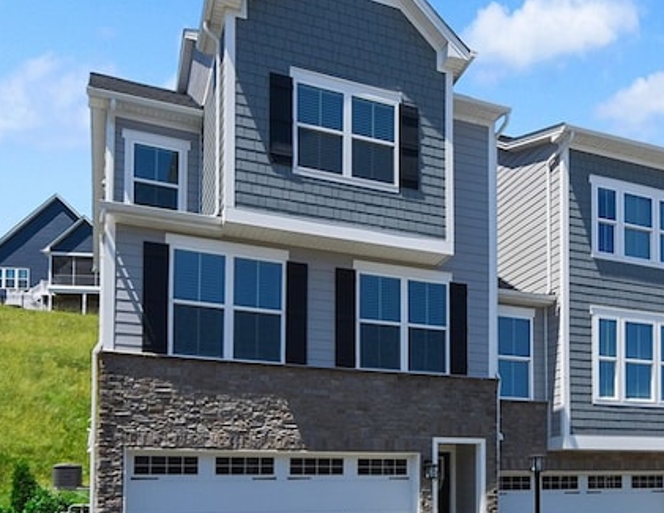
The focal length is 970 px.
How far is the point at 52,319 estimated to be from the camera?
41.8 m

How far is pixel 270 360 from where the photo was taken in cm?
1676

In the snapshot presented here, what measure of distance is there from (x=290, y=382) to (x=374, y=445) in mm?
2009

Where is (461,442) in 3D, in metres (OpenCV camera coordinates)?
(2.44, 3.52, 18.34)

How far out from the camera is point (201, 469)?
16.1 metres

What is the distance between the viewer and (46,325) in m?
40.2

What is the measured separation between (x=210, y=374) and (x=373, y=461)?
3.65 metres

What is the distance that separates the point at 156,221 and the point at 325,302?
11.3 feet

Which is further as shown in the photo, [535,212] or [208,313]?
[535,212]

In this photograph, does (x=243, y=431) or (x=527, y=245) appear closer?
(x=243, y=431)

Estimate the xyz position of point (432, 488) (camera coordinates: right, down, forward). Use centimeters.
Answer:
(186, 427, 1791)

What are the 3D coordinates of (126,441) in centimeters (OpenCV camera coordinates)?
(-320, 288, 1533)

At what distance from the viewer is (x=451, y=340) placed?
1862cm

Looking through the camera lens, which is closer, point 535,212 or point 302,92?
point 302,92

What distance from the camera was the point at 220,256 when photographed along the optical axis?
16533mm

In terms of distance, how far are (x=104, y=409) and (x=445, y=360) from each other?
6567 millimetres

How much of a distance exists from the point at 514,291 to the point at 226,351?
7029mm

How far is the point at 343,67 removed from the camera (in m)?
17.6

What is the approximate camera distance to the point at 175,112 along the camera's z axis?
1792 centimetres

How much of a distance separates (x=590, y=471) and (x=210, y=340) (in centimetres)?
949

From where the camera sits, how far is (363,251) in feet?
57.7
